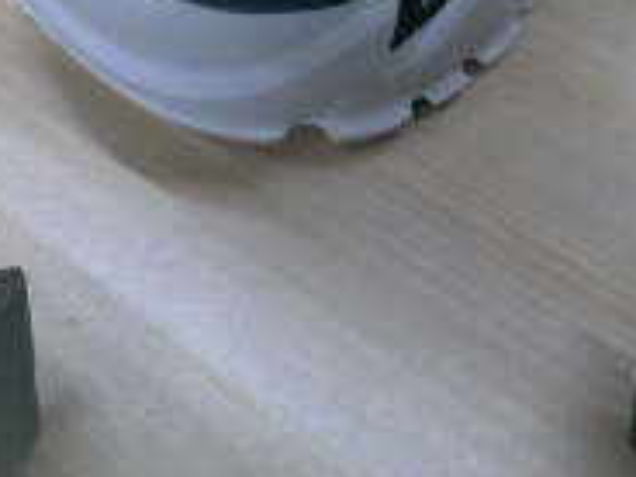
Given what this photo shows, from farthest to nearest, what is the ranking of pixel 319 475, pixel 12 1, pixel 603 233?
pixel 12 1, pixel 603 233, pixel 319 475

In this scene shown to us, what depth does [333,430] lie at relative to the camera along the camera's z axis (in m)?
0.101

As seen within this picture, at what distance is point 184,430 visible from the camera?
0.327ft

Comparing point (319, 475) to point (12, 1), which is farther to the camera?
point (12, 1)

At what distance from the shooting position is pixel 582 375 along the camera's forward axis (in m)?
0.106

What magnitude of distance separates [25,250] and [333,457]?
56 millimetres

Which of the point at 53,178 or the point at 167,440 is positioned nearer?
the point at 167,440

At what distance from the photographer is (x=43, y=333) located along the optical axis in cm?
10.6

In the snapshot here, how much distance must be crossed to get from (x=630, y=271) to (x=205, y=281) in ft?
0.208

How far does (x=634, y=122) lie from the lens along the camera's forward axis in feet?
0.424

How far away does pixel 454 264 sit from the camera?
0.114 metres

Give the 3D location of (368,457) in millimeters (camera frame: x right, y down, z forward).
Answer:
(6, 29, 99)

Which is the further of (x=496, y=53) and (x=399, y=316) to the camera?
(x=496, y=53)

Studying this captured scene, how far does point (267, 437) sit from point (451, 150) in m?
0.056

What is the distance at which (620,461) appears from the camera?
100 mm

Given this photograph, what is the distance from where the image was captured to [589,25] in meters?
0.140

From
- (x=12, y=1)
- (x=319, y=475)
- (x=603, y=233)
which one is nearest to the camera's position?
(x=319, y=475)

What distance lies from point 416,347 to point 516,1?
0.064 m

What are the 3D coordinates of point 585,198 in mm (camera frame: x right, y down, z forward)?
(42, -6, 121)

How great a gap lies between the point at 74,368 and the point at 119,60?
0.045 m

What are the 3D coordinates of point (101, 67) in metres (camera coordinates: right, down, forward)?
(-0.032, -0.025, 0.111)

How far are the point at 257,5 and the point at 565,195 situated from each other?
0.186 feet

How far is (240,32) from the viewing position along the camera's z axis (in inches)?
4.03
